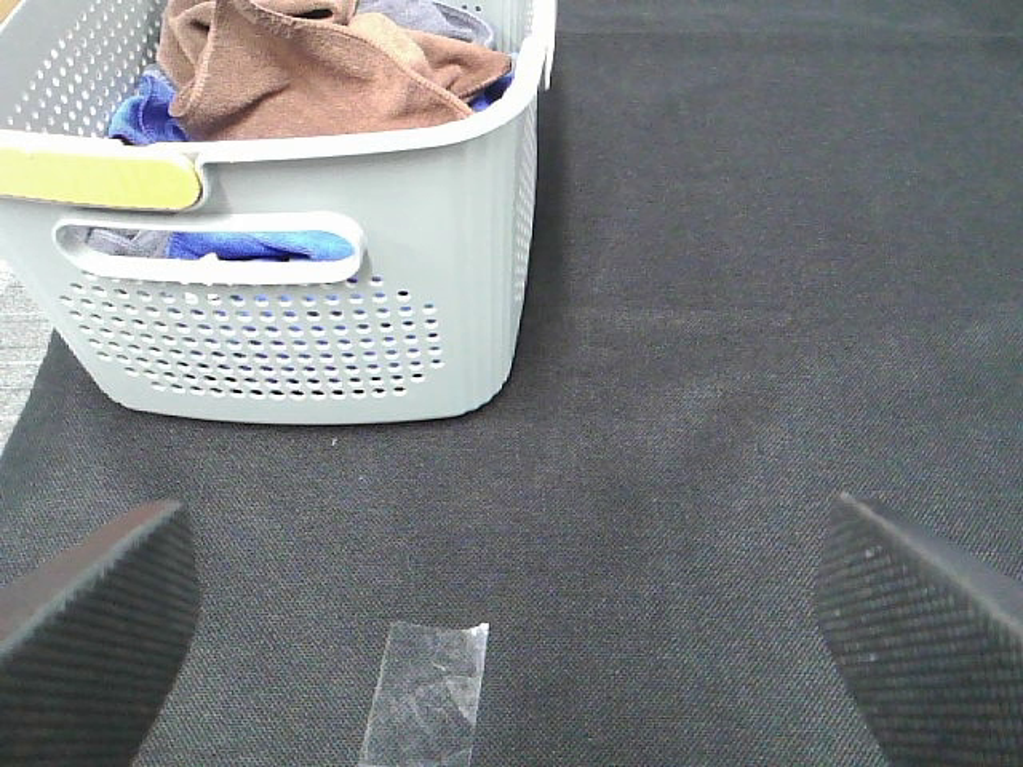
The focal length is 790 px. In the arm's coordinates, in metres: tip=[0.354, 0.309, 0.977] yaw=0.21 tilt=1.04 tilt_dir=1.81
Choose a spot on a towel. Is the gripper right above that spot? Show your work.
Towel: at (306, 72)
Spot straight below the gripper: below the image
Offset right in the image ≈ -0.120 m
Offset up in the image ≈ 0.362 m
Image right, in the arm's axes = (cos(yaw), sin(yaw)) = (cos(0.21), sin(0.21)) = (0.978, 0.208)
Image up, in the arm's axes = (-sin(yaw), cos(yaw)) = (-0.208, 0.978)
Move = offset right × image right + offset up × image up = -0.120 × (0.978, 0.208) + 0.362 × (-0.208, 0.978) = (-0.193, 0.329) m
New position = tip + move = (0.354, 0.309) + (-0.193, 0.329) = (0.161, 0.638) m
Length of the move = √((-0.193)² + 0.329²) = 0.381 m
Lined up (within 0.02 m)? 0.381 ≥ 0.02, so no
